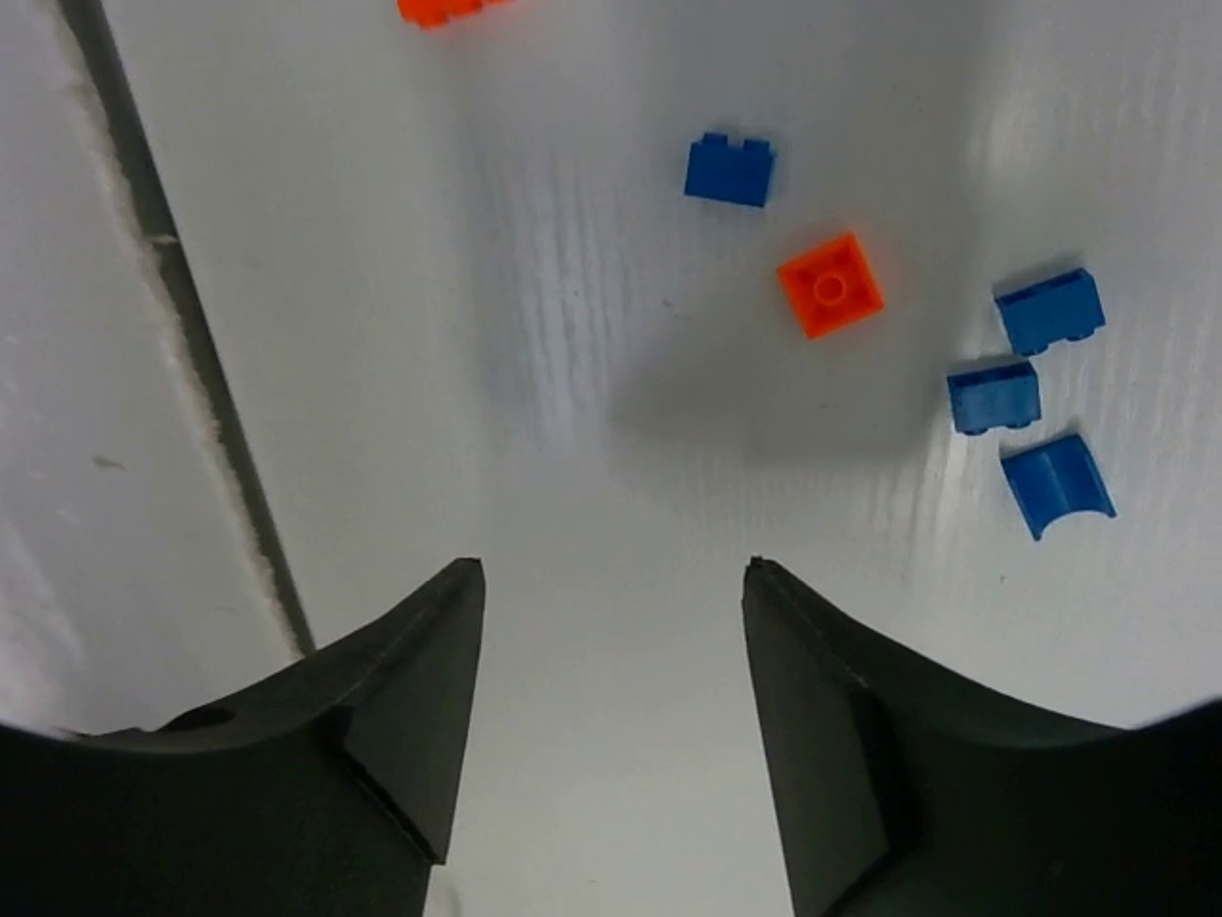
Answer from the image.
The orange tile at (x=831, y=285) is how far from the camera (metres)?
approximately 0.15 meters
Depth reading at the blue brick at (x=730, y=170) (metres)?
approximately 0.14 meters
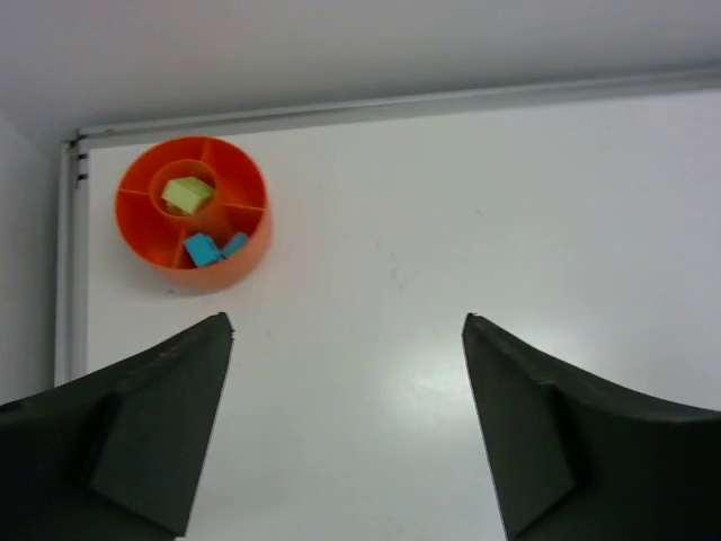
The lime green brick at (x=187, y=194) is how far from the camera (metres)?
approximately 0.41 meters
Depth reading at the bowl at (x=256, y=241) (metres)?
approximately 0.45 meters
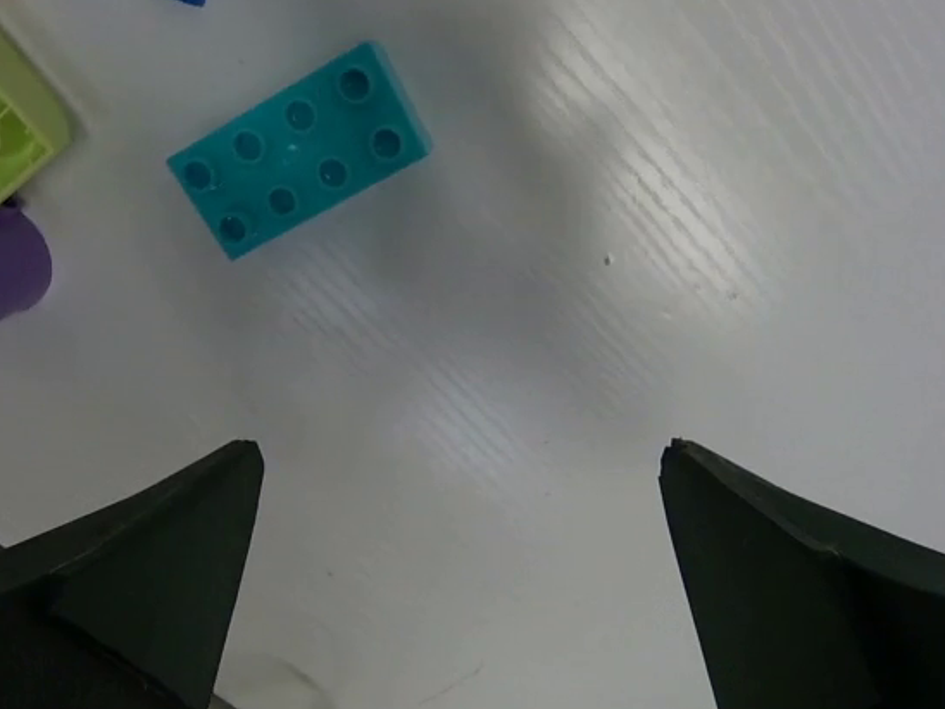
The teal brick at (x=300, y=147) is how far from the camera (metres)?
approximately 0.17 meters
